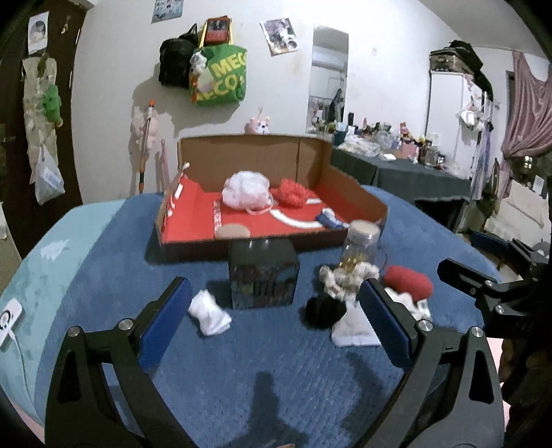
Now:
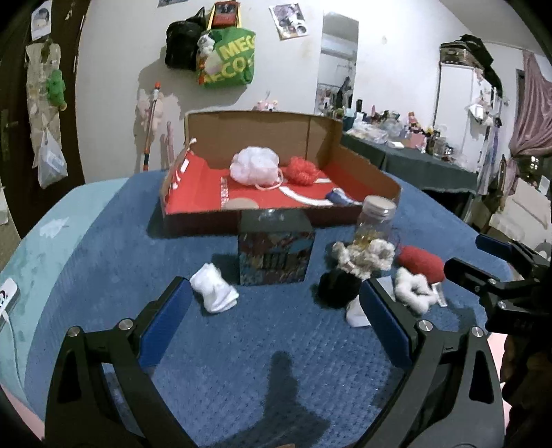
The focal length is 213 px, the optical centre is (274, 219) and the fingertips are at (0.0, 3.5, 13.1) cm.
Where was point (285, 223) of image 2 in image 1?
[272, 253]
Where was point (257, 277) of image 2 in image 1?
[248, 302]
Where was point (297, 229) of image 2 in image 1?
[283, 259]
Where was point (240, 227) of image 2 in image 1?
[231, 258]
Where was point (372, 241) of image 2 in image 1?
[356, 264]
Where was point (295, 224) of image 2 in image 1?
[281, 254]
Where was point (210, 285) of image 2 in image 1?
[205, 310]
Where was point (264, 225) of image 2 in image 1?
[252, 257]
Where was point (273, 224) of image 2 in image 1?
[261, 256]
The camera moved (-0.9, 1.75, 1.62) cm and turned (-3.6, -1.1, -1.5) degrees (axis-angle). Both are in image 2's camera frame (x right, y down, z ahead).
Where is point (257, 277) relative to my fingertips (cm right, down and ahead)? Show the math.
In image 1: (248, 302)
Lens distortion: too large to triangulate
Depth by eye ≈ 20.3 cm
Right of the camera ≈ -1.6 cm
Down from the camera ≈ 5.7 cm
Offset = (right, down, depth) - fingertips = (-1.6, 5.7, 20.3) - (0.0, 3.5, 13.1) = (-1.6, 2.2, 7.2) cm
Is that point where the fingertips would close? no
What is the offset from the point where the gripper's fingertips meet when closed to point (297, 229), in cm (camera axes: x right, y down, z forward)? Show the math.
In image 1: (283, 259)
Lens distortion: small
Without the rotation = (283, 259) rotated by (3.6, 1.1, 1.5) degrees = (286, 246)
Shift in y = 246 - 229 = 17 px
Pixels from centre = 246 - 219 = 27 px
Depth = (focal length * move down - pixels from centre * move ahead) / shift = (213 * 1.75 - 27 * 1.62) / 17 = (372.75 - 43.74) / 17 = 329.01 / 17 = 19.4 cm
Right of the camera = (x - centre x) * depth / focal length = (297 - 274) * 19.4 / 213 = 2.1 cm
Down from the camera = (y - centre y) * depth / focal length = (229 - 219) * 19.4 / 213 = 0.9 cm
Offset = (right, down, depth) - fingertips = (2.1, 0.9, 19.4) - (0.0, 3.5, 13.1) = (2.1, -2.6, 6.3) cm
Is that point where the fingertips would close? no
